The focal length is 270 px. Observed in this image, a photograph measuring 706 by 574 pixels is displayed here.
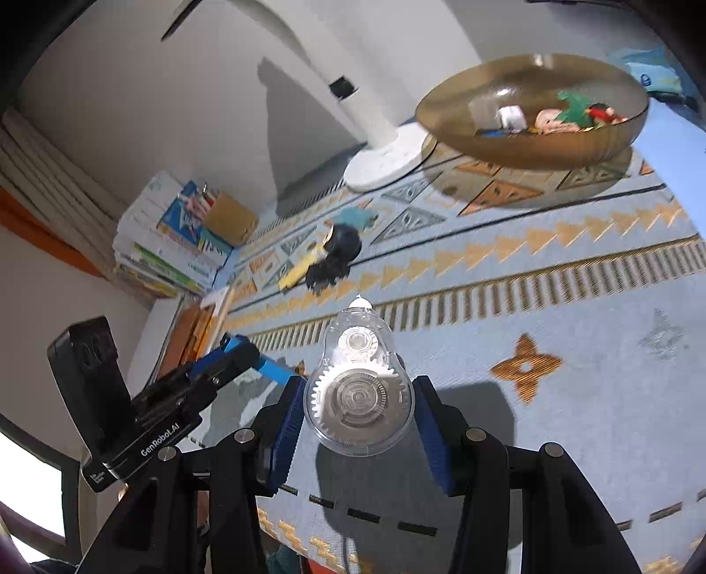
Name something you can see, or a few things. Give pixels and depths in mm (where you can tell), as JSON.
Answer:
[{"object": "brown glass bowl", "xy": [534, 141]}, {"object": "clear plastic correction-tape dispenser", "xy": [360, 389]}, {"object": "yellow bar", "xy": [298, 272], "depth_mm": 336}]

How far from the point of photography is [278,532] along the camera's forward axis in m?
0.18

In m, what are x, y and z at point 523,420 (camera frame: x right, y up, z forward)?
(0.095, -0.061, 0.125)

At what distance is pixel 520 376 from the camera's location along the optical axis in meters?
0.14

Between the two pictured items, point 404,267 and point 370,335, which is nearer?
point 370,335

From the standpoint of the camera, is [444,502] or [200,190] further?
[200,190]

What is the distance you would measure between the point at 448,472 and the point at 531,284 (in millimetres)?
149

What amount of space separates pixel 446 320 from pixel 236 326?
32.8cm

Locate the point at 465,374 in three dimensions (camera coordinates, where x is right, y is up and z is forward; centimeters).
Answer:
(7.0, -4.0, 16.2)

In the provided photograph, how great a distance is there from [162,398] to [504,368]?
0.26m

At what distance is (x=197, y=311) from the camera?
17.52 inches

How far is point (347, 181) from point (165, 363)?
1.658ft

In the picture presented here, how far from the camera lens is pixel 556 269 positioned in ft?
0.49

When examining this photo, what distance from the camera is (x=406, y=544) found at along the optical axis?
4.81 inches

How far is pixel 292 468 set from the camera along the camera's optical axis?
20.5cm

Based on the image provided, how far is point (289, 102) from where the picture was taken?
1.230 feet

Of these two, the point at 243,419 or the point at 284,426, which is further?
the point at 243,419

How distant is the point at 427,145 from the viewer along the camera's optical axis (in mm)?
297
